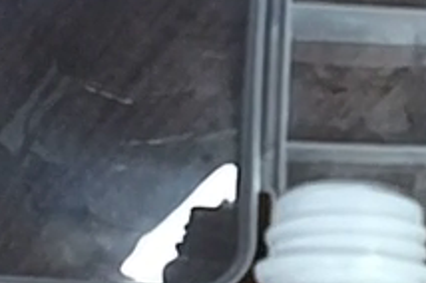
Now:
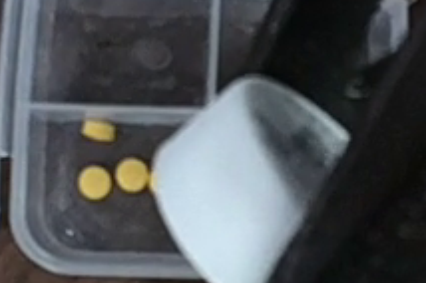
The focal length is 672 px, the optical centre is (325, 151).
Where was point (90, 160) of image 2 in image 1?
hidden
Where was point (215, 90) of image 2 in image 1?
out of view
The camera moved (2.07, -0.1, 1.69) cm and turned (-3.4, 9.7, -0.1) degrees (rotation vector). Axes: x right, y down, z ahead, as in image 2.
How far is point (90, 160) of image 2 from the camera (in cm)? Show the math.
In image 1: hidden, so can't triangulate
Depth ≈ 11.6 cm
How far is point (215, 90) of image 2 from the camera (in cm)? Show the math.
In image 1: out of view, so can't triangulate
Depth ≈ 12.2 cm
